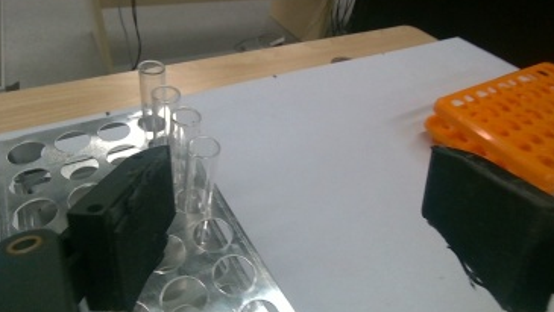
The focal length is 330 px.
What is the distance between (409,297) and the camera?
0.23 metres

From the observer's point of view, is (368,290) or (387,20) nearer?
(368,290)

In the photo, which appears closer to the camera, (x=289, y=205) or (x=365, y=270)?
(x=365, y=270)

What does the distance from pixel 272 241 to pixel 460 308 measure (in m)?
0.14

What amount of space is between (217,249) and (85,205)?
0.316 feet

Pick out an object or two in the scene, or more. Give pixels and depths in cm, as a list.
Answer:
- metal rack (50, 174): 16.9 cm

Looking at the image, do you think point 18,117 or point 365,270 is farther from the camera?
point 18,117

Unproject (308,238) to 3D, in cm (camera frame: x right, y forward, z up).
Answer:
(2.4, 25.3, -6.3)

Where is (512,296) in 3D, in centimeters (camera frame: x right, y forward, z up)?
(4.8, 6.8, -2.9)

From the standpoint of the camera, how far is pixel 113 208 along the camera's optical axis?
0.214 ft

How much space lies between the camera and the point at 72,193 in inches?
6.42

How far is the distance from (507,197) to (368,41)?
1.875 feet

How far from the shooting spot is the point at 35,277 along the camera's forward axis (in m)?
0.05

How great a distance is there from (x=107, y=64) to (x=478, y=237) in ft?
5.57

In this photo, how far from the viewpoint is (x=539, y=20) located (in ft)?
3.19

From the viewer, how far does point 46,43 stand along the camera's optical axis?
166.9cm

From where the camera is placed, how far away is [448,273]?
0.820 feet

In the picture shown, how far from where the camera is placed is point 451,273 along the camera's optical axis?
0.25 meters
